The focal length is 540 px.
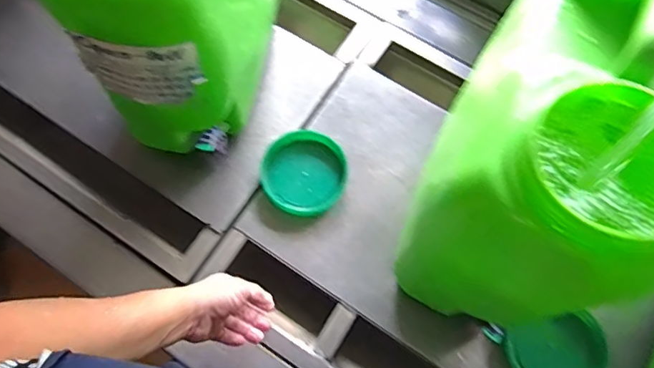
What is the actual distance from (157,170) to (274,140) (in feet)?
0.60

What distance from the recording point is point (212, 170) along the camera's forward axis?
2.646 ft

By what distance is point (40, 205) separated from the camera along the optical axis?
0.74 meters

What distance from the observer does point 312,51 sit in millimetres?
865

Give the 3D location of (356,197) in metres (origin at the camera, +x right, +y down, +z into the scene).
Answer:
(0.042, 0.020, 0.786)

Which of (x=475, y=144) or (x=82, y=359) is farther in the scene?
(x=475, y=144)

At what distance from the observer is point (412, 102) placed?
0.88 m

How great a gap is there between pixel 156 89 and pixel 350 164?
0.32 m

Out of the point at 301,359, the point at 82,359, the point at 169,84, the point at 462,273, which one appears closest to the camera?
the point at 82,359

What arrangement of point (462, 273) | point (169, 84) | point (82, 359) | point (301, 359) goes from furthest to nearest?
point (301, 359)
point (169, 84)
point (462, 273)
point (82, 359)

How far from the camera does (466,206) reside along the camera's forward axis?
42.4 cm

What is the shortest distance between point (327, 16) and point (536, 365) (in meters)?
0.63

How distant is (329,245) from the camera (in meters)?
0.77

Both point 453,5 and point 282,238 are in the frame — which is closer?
point 282,238

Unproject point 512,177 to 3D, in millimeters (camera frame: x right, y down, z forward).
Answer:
(124, -5, 367)

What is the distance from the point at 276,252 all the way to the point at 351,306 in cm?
12.8

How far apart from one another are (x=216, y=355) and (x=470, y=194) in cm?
45.6

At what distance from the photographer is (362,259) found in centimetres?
75.4

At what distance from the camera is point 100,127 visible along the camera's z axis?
805mm

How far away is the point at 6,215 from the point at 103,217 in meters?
0.13

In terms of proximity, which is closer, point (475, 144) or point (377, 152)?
point (475, 144)

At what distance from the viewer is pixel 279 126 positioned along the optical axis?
0.82 meters

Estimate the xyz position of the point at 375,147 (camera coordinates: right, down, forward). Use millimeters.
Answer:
(72, -54, 803)
